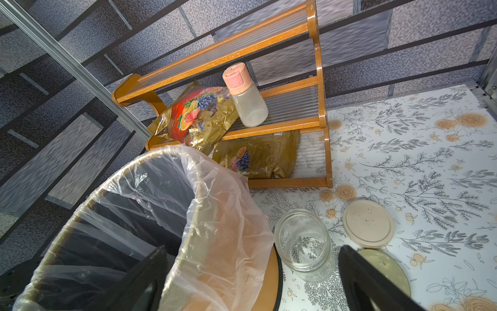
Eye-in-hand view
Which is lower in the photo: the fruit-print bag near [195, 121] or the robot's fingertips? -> In the photo, the robot's fingertips appear lower than the fruit-print bag near [195, 121].
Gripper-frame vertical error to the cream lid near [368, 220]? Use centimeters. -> The gripper should go 15.2 centimeters down.
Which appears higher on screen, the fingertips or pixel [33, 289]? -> The fingertips are higher in the picture.
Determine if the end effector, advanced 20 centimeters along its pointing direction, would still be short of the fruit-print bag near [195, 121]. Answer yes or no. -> Yes
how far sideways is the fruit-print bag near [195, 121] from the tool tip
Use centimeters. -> Estimate: 13.2 centimeters left.
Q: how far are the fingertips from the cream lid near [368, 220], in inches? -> It's 12.4 inches.
